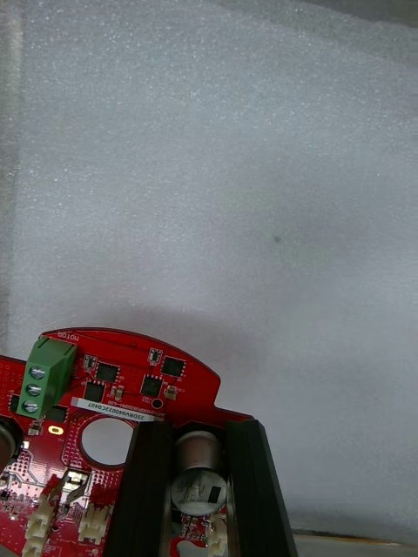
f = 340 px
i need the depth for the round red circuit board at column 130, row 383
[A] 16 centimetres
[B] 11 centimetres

B

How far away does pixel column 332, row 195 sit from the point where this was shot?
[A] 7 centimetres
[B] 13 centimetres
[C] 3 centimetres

B

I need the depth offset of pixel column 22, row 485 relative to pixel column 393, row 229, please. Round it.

-2 centimetres

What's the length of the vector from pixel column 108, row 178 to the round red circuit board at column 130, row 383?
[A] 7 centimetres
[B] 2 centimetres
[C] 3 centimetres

A

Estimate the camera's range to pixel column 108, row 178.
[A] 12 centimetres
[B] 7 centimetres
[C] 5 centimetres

A

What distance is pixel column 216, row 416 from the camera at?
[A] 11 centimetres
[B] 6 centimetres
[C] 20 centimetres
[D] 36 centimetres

A

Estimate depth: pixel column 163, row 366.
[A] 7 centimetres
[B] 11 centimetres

B

